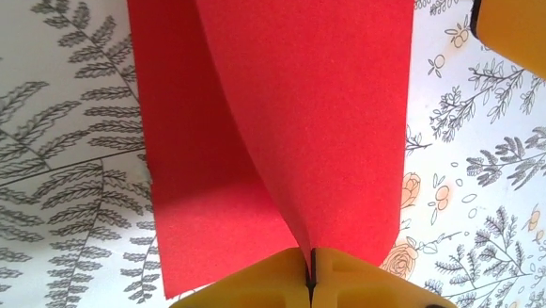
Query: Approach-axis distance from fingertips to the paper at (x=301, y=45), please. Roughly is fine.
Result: 2 in
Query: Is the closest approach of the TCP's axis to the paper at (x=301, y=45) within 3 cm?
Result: no
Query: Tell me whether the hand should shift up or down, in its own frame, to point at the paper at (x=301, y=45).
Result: up
